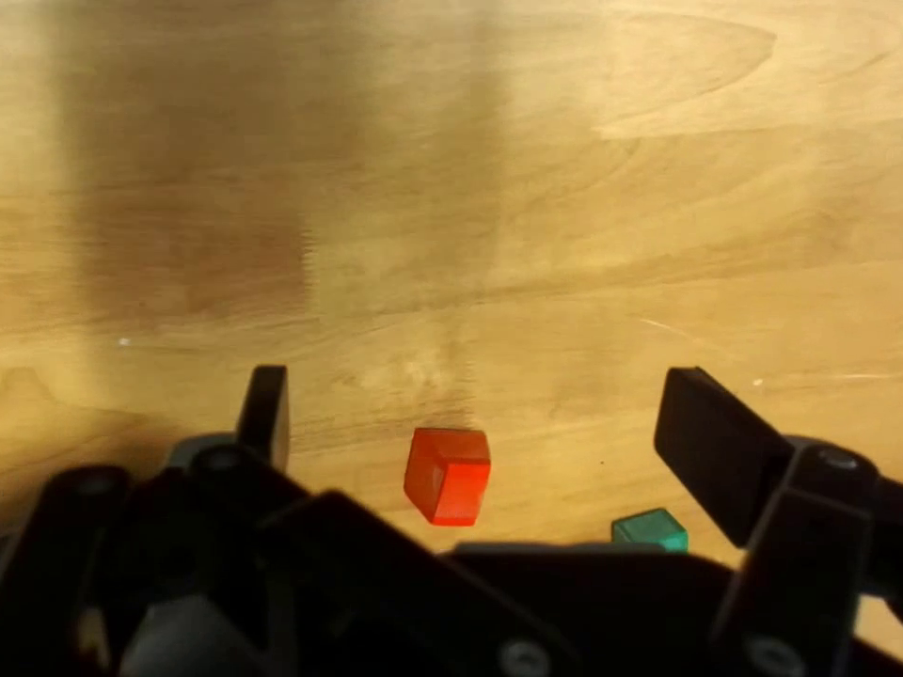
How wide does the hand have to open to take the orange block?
Roughly 4.4cm.
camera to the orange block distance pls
Roughly 34.8cm.
